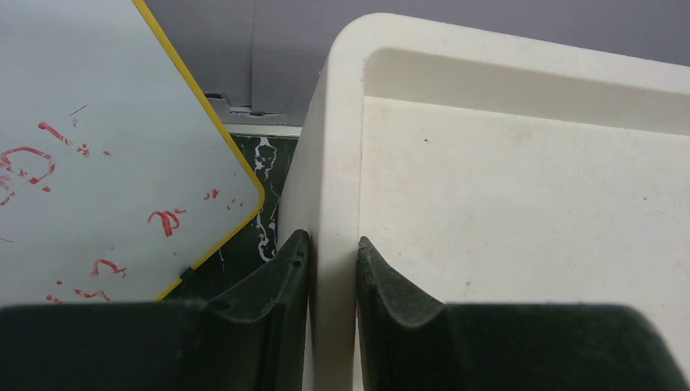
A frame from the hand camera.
Please compare the point at (604, 195) and the point at (396, 195) and say which is nearer to the camera.
Answer: point at (396, 195)
How far away from the viewer does the white drawer box at pixel (505, 204) sit? Give it in cm.
Answer: 17.6
Guess how far the point at (454, 277) is from the lens. Give it in cm.
Answer: 16.4
Measure how much further back the point at (100, 210) is relative to the point at (532, 45). Give it in cm.
Answer: 10.4
So how far away from us is the point at (203, 116) in this picture? Give it in cm.
Answer: 27.4
What's the spatial distance between the white drawer box at pixel (505, 204) and the point at (342, 372)? Give it in cm.
Answer: 11.6
Next, the distance between the point at (100, 210) and the point at (396, 195). Give it in cm.
Answer: 21.8
